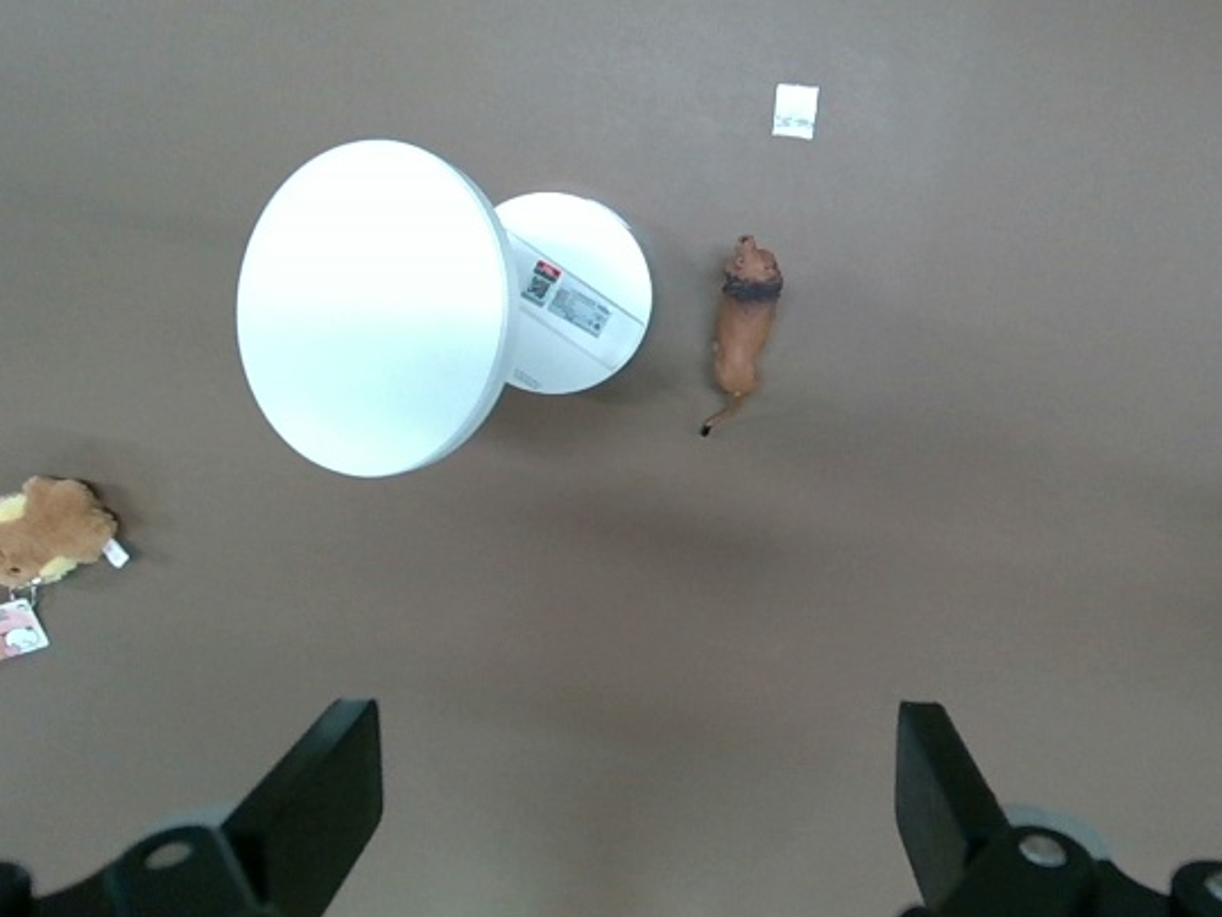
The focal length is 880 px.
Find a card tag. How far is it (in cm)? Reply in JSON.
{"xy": [3, 630], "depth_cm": 58.4}
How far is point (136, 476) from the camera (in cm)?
56.5
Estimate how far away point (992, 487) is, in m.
0.569
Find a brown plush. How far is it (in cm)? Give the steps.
Position in the image: (48, 528)
Edge pixels: (16, 494), (61, 575)
Span in pixels = √((61 - 16)² + (575 - 494)²) = 93 px
Real span ≈ 5.8 cm
Distance from the camera = focal length × real span / span in pixels = 880 × 5.8 / 93 = 54.9 cm
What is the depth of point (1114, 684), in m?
0.596
